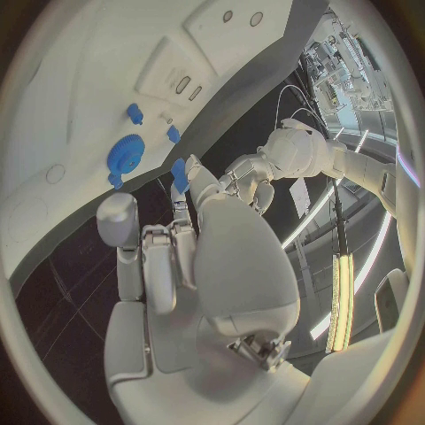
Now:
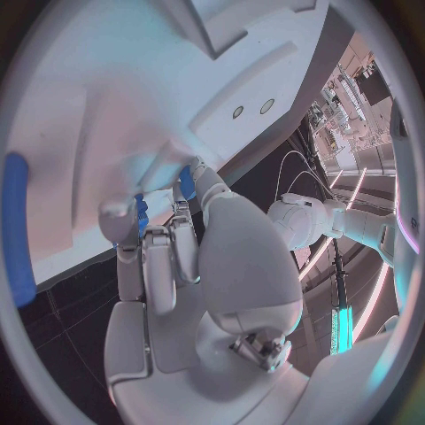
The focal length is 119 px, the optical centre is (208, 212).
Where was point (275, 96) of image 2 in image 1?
[263, 10]
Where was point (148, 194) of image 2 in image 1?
[143, 105]
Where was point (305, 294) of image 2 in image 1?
[304, 246]
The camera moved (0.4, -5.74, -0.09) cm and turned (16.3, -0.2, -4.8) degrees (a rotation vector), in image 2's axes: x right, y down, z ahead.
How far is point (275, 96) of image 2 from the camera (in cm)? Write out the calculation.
In image 1: (263, 10)
Lens distortion: too large to triangulate
Depth ≈ 10.1 cm
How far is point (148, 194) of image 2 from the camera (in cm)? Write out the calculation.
In image 1: (143, 105)
Lens distortion: too large to triangulate
Depth ≈ 13.8 cm
